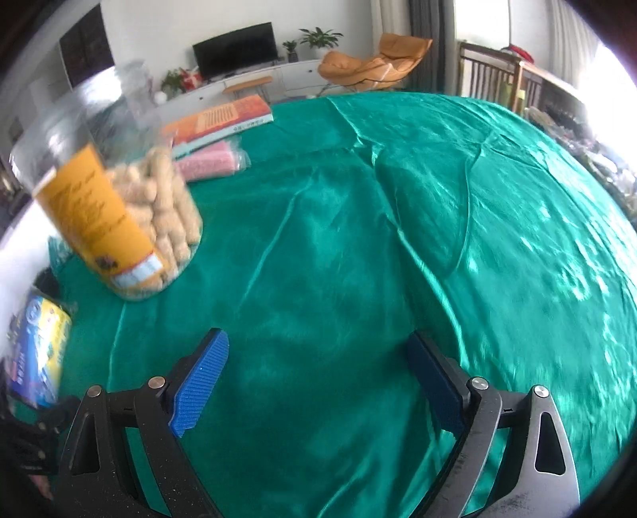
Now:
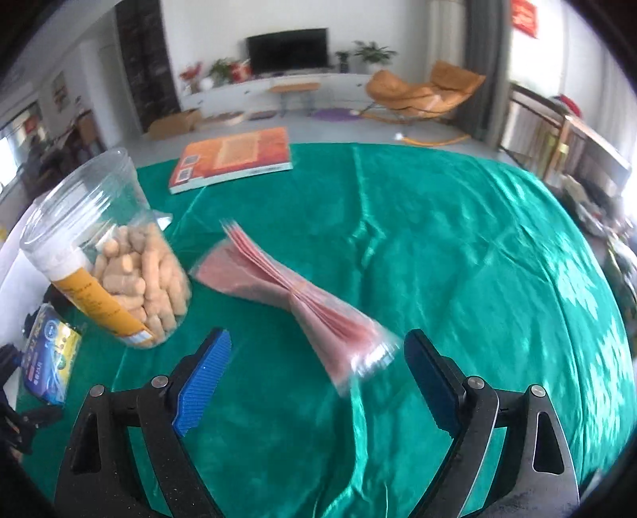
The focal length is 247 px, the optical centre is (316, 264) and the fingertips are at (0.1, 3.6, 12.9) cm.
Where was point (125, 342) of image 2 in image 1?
[127, 283]
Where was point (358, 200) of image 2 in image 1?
[349, 126]
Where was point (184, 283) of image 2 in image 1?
[195, 208]
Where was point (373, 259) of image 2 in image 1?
[380, 159]
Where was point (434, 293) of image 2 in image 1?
[448, 176]
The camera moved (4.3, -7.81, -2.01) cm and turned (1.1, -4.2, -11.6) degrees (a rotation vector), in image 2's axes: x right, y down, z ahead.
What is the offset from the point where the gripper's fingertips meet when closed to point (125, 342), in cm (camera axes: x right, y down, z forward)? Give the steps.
Match in image 1: (127, 283)
Lens distortion: too large to triangulate
Estimated depth ≈ 16.4 cm
Right of the camera ≈ -17.1 cm
Down from the camera ≈ 7.0 cm
From the fingertips = (right, down, depth) − fingertips = (-17.1, 7.0, 16.4) − (0.1, 3.6, 12.9) = (-17.2, 3.4, 3.5) cm
Would the fingertips close on that exact spot? no
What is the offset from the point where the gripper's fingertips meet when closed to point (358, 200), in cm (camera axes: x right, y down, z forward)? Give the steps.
Match in image 1: (349, 126)
Lens distortion: too large to triangulate
Estimated depth ≈ 30.4 cm
Right of the camera ≈ 5.4 cm
Down from the camera ≈ -8.2 cm
From the fingertips = (right, down, depth) − fingertips = (5.4, -8.2, 30.4) − (0.1, 3.6, 12.9) = (5.3, -11.8, 17.5) cm
Would the fingertips close on that exact spot? no
